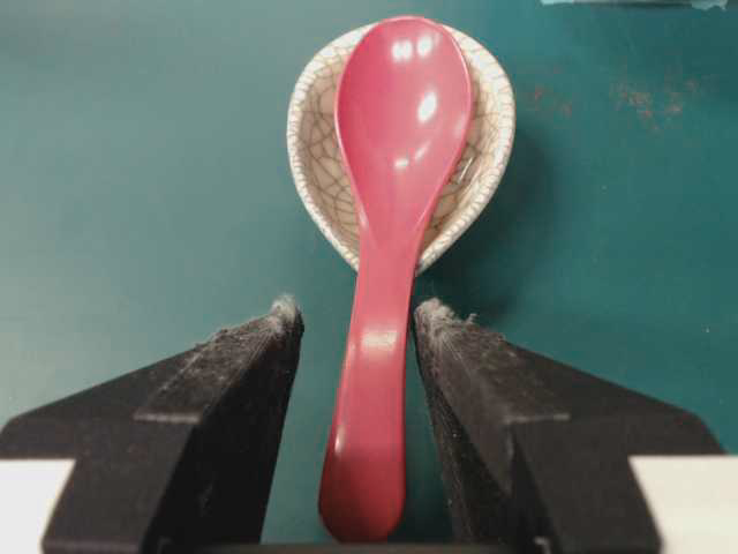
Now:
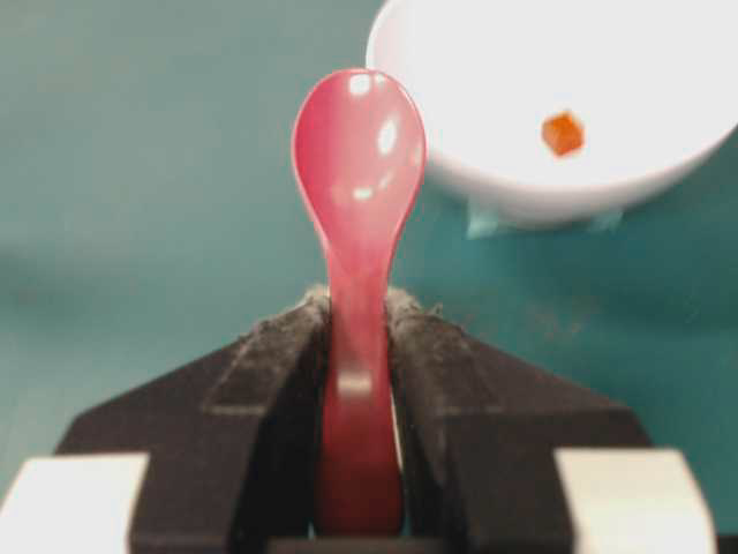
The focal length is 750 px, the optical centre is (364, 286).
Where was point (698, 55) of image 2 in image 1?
out of view
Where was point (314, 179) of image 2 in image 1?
moved
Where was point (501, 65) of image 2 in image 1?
out of view
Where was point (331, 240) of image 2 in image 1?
moved
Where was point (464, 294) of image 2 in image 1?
[536, 66]
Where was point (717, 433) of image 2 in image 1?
out of view
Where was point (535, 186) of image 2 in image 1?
out of view
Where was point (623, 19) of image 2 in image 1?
out of view
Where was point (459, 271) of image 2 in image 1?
[530, 41]
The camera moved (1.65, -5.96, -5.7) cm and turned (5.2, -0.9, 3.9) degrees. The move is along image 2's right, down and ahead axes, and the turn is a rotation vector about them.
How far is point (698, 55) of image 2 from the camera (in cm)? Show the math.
Match in image 1: out of view, so can't triangulate
Depth ≈ 32.3 cm
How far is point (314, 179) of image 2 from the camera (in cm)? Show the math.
Match in image 1: it moved, so can't triangulate
Depth ≈ 17.2 cm
